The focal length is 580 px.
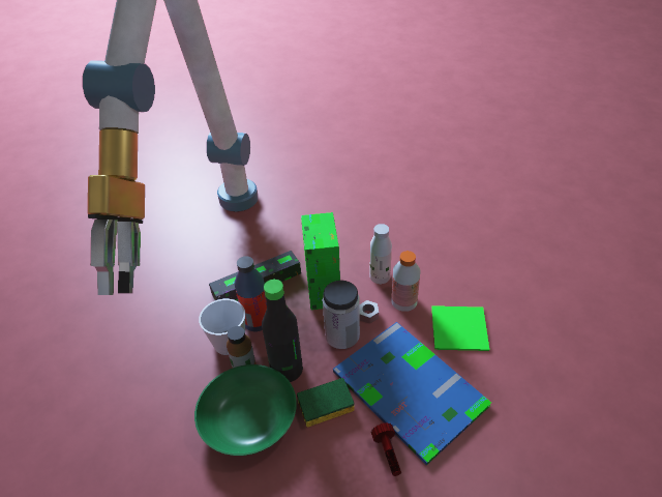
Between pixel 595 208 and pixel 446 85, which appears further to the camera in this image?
pixel 446 85

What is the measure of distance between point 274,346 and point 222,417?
160 mm

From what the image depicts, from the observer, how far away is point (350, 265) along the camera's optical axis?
4.151ft

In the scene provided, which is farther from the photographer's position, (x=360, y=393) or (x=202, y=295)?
(x=202, y=295)

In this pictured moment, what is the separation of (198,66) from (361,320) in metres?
0.580

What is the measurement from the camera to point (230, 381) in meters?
1.043

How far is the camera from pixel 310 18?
2196 mm

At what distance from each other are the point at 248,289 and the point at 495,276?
529 millimetres

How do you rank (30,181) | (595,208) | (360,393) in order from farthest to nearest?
(30,181)
(595,208)
(360,393)

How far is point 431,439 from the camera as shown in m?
0.957

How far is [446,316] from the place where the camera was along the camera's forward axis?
1.147m

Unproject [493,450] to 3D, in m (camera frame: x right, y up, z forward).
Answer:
(0.271, -0.337, 0.949)

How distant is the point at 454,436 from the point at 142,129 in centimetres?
122.4

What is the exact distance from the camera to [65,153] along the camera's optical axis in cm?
160.7

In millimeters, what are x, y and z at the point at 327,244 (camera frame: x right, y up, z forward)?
(-6, 6, 1066)

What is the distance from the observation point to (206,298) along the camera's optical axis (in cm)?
121.4

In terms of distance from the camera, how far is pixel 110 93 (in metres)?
0.881
